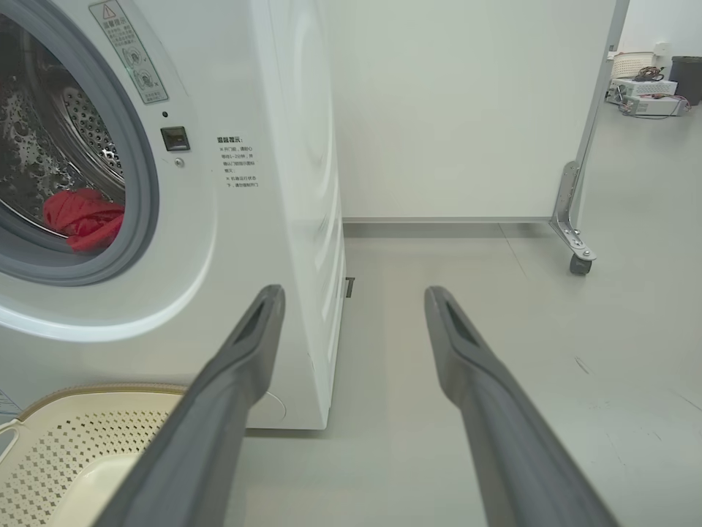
Q1. What is the distance between the camera and the clothes located at column 82, row 218? [metres] No need to be exact.
A1. 0.46 m

Q2. What is the distance between the camera and pixel column 240, row 100? [metres] No need to be exact.
A2. 0.29 m

Q3. What is the distance between the camera and pixel column 373, row 117? [metres] No need to be exact.
A3. 0.87 m

